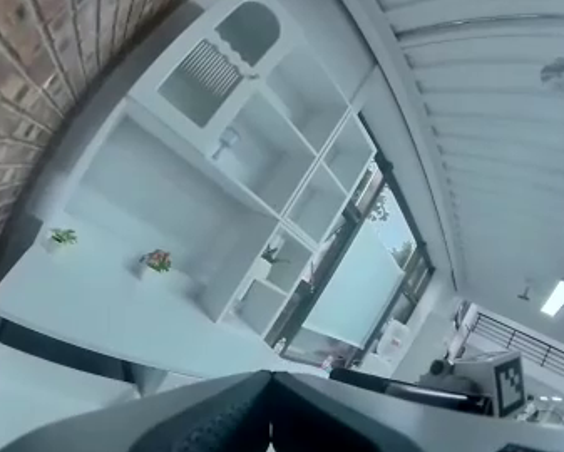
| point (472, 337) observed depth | 414.1 cm. |
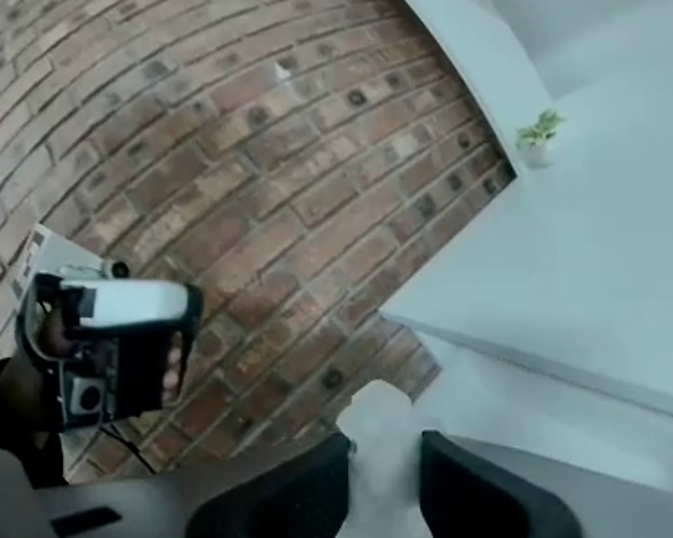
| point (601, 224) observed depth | 17.3 cm. |
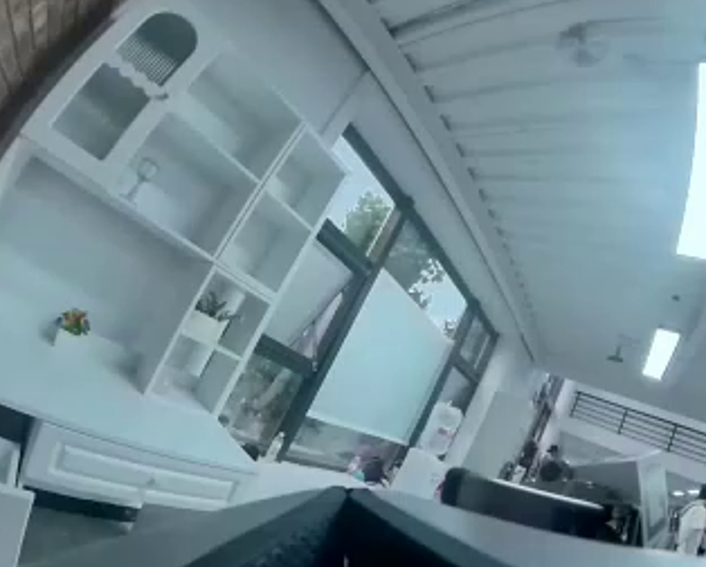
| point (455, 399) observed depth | 388.1 cm. |
